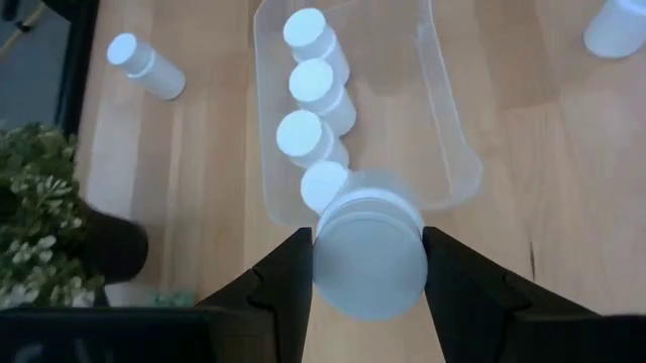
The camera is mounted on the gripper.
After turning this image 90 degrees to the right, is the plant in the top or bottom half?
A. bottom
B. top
B.
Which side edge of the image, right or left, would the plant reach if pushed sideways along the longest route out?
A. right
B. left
A.
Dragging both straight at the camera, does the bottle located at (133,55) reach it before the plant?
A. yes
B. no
B.
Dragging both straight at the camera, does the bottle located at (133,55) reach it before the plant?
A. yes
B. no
B.
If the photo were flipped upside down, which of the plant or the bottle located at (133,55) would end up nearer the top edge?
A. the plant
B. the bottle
A.
